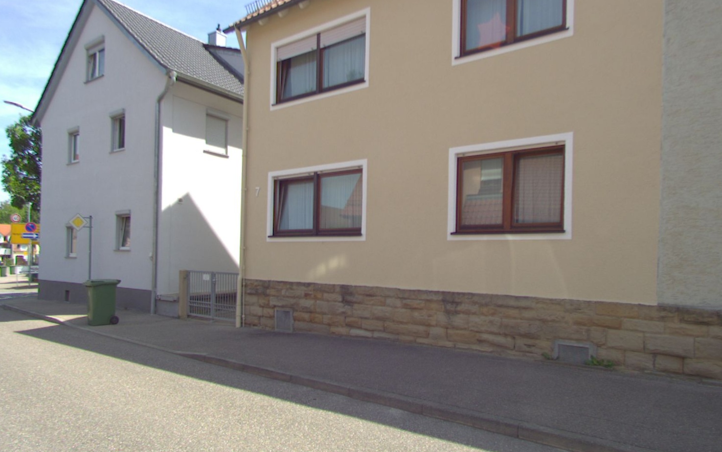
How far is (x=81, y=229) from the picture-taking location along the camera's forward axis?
14999mm

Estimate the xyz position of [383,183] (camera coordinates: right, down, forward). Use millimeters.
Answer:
(397, -734, 8892)

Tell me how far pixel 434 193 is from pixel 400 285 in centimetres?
165

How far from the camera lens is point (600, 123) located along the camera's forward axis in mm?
6866

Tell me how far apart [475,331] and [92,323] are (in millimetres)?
8874

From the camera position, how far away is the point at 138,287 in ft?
44.9

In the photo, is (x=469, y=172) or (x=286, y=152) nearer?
(x=469, y=172)

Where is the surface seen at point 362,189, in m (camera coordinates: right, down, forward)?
(0.03, -0.69, 9.62)

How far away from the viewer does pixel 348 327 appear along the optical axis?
29.7ft

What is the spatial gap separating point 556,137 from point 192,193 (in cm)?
1052

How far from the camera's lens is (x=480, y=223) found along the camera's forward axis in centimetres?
826

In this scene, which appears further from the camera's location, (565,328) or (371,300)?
(371,300)

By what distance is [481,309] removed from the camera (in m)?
7.54

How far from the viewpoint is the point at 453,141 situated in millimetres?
8098

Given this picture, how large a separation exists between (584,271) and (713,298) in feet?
4.69

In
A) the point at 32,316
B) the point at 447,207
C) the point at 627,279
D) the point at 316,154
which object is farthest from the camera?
the point at 32,316

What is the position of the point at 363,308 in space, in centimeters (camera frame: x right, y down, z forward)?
(4, 146, 887)

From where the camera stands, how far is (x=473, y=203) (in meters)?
8.32

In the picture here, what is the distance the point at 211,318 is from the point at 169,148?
4.77m

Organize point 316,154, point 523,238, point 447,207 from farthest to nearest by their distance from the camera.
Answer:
point 316,154 → point 447,207 → point 523,238

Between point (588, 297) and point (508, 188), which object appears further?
point (508, 188)

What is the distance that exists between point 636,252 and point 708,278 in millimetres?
804

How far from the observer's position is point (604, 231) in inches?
263
